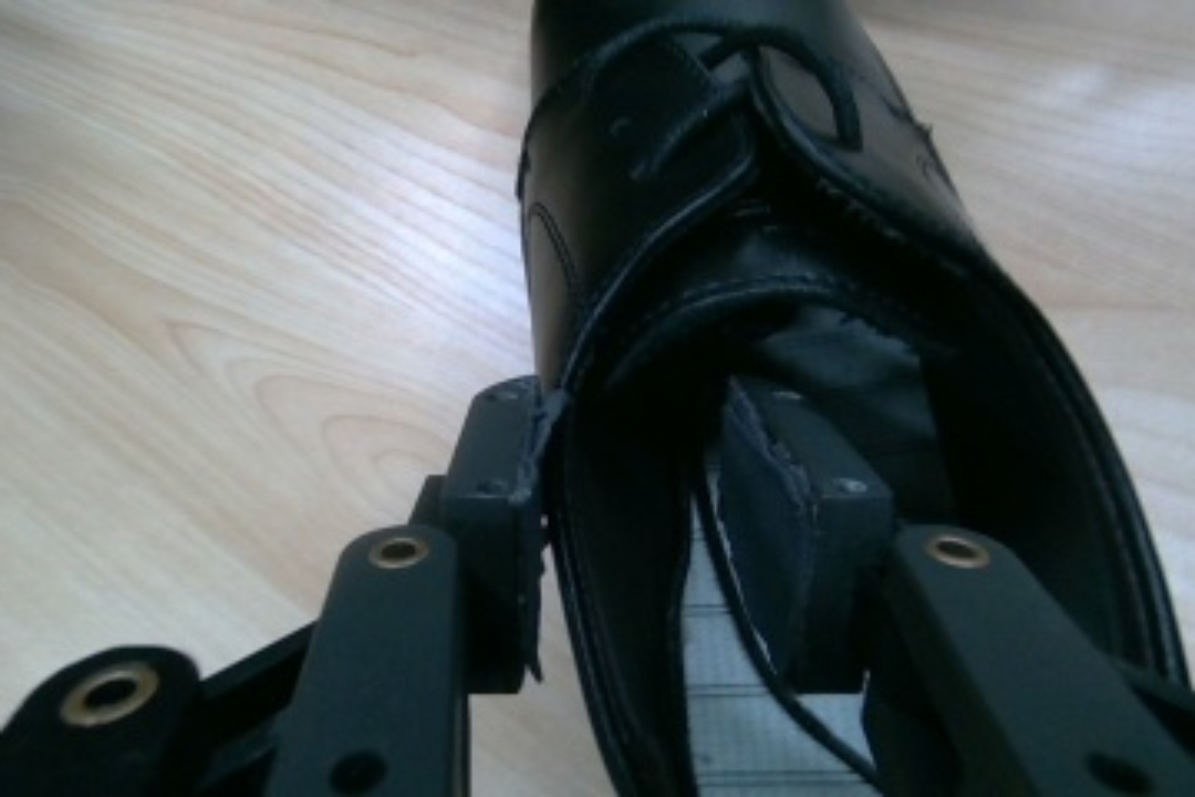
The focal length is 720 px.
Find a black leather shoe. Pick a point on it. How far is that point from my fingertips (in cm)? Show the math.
Where the fingertips would meet: pixel (632, 440), depth ≈ 11.2 cm
Black leather shoe: pixel (765, 273), depth ≈ 9.0 cm
Forward = object depth − fingertip depth = 9.0 − 11.2 = -2.2 cm
Right of the fingertips ≈ 1.5 cm
Down from the fingertips ≈ -2.2 cm
Total distance = √(forward² + right² + down²) = √((-2.2)² + 1.5² + (-2.2)²) = 3.5 cm
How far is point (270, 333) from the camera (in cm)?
23.7
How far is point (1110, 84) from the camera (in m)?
0.200
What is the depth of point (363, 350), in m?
0.226
